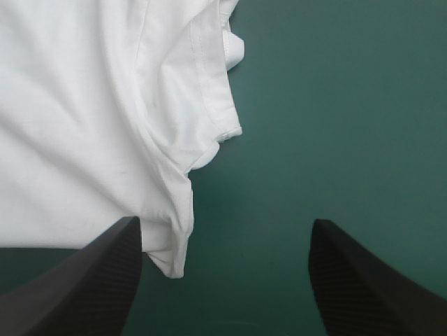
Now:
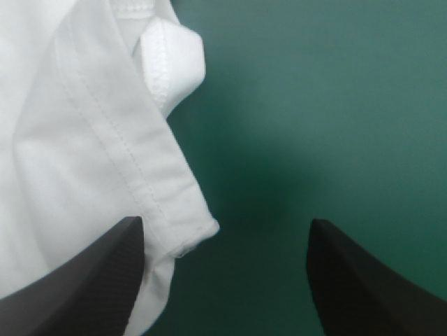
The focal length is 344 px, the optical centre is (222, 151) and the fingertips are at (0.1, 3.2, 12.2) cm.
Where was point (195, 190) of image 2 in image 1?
[233, 110]
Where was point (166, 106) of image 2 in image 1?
[226, 65]
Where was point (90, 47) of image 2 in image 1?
[206, 27]
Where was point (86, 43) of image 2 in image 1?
[205, 25]
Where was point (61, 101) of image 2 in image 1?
[187, 48]
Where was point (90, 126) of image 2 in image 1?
[195, 63]
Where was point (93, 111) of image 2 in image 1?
[199, 56]
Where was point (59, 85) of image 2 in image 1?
[189, 40]
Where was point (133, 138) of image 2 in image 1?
[211, 74]
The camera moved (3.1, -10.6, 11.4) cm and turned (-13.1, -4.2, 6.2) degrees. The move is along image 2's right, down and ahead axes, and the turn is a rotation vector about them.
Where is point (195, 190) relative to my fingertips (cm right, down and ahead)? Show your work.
In image 1: (233, 110)
Lens distortion: small
Without the rotation = (233, 110) rotated by (13.1, 4.2, -6.2) degrees = (251, 24)
Disparity in y = 24 - 190 = -166 px
Pixels from centre = 24 - 151 = -127 px
Depth = (focal length · move down - pixels from centre · move ahead) / disparity = (344 · (-10.6) - (-127) · 11.4) / (-166) = (-3646.4 - (-1447.8)) / (-166) = -2198.6 / (-166) = 13.2 cm
Right of the camera = (x - centre x) · depth / focal length = (195 - 222) · 13.2 / 344 = -1.0 cm
Down from the camera = (y - centre y) · depth / focal length = (190 - 151) · 13.2 / 344 = 1.5 cm
From the fingertips = (right, down, depth) - fingertips = (-1.0, 1.5, 13.2) - (0.1, 3.2, 12.2) = (-1.1, -1.7, 1.0) cm
Is that point where the fingertips would close? no
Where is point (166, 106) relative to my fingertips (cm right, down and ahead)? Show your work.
In image 1: (226, 65)
Lens distortion: small
Without the rotation = (226, 65) rotated by (13.1, 4.2, -6.2) degrees = (238, -27)
Disparity in y = -27 - 106 = -133 px
Pixels from centre = -27 - 151 = -178 px
Depth = (focal length · move down - pixels from centre · move ahead) / disparity = (344 · (-10.6) - (-178) · 11.4) / (-133) = (-3646.4 - (-2029.2)) / (-133) = -1617.2 / (-133) = 12.2 cm
Right of the camera = (x - centre x) · depth / focal length = (166 - 222) · 12.2 / 344 = -2.0 cm
Down from the camera = (y - centre y) · depth / focal length = (106 - 151) · 12.2 / 344 = -1.6 cm
From the fingertips = (right, down, depth) - fingertips = (-2.0, -1.6, 12.2) - (0.1, 3.2, 12.2) = (-2.1, -4.8, 0.0) cm
Is that point where the fingertips would close? no
